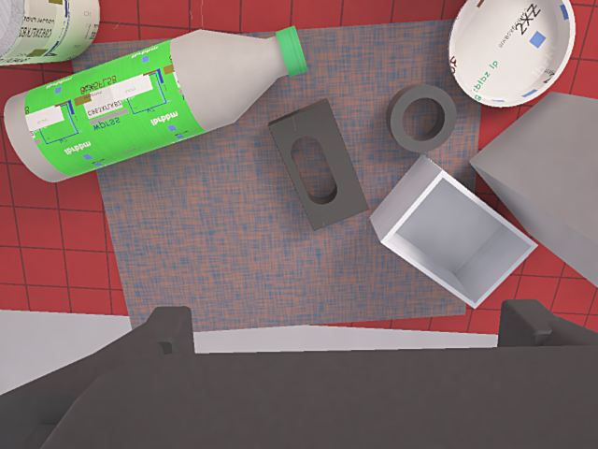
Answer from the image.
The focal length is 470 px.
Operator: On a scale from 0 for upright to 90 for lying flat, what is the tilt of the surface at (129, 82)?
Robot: 63°
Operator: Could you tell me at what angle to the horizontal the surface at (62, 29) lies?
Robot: 90°
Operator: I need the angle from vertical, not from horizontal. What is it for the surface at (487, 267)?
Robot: 0°
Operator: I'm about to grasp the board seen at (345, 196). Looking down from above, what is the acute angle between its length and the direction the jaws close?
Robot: 69°
